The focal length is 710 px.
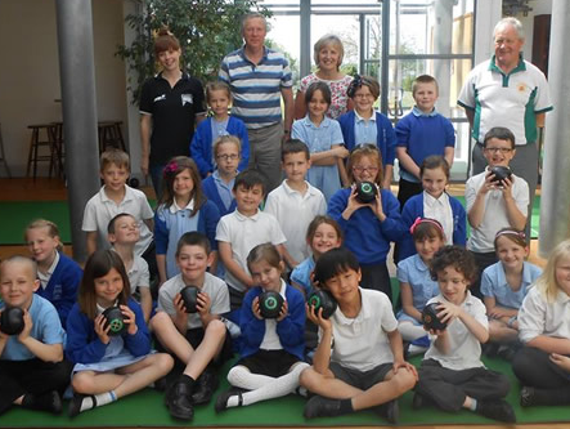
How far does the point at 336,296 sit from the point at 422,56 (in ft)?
18.4

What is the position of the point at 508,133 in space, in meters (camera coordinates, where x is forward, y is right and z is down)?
(3.74, 1.18, -0.43)

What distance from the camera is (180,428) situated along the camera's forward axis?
2803 millimetres

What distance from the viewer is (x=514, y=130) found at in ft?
13.8

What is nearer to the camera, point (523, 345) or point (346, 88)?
point (523, 345)

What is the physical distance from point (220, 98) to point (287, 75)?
561mm

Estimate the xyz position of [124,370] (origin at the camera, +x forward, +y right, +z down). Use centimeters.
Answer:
(307, -68, 66)

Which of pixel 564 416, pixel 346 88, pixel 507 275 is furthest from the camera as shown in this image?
pixel 346 88

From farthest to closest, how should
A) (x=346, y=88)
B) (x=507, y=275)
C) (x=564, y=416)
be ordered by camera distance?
(x=346, y=88)
(x=507, y=275)
(x=564, y=416)

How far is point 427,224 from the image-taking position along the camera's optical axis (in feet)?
11.3

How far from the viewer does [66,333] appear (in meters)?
3.11

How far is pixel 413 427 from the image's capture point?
278cm

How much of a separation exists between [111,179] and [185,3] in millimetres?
3723

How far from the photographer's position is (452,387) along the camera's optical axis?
288 cm

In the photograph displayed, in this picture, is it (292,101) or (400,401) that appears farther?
(292,101)

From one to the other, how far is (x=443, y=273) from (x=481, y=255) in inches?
40.9

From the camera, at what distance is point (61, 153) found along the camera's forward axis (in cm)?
844

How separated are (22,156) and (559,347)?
7382mm

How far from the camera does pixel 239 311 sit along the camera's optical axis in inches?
142

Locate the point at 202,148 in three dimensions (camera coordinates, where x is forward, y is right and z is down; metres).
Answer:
(4.21, -0.49, -0.39)

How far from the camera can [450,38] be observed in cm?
791

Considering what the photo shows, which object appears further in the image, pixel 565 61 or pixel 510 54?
pixel 565 61

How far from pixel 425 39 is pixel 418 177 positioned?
4.18 metres
